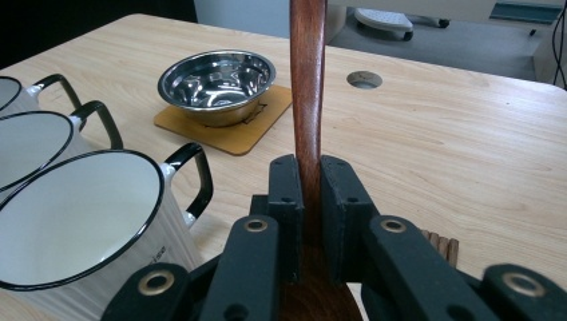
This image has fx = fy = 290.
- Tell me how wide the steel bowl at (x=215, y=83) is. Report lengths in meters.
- 0.122 meters
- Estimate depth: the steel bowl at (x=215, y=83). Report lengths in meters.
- 0.376 meters
